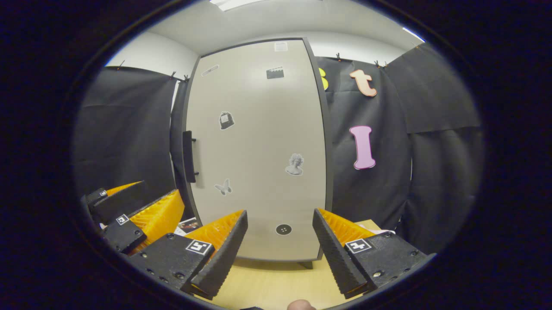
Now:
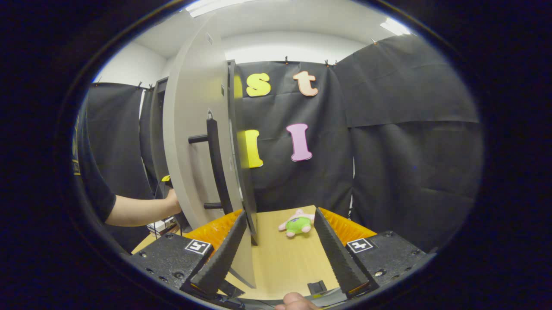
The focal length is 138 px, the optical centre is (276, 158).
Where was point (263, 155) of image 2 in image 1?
hidden
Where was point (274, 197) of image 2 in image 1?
hidden
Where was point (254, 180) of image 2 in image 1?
hidden
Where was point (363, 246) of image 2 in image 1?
on the gripper
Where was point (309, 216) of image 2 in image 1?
hidden
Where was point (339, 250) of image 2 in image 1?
on the gripper
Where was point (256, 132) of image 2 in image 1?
hidden
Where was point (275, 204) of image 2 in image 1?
hidden
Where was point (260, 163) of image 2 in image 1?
hidden
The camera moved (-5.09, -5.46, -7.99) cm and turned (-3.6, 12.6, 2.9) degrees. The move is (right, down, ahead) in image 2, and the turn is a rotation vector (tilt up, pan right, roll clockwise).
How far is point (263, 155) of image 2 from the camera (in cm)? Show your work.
In image 1: hidden, so can't triangulate
Estimated depth ≈ 99.2 cm
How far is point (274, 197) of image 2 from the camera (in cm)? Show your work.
In image 1: hidden, so can't triangulate
Estimated depth ≈ 102.3 cm
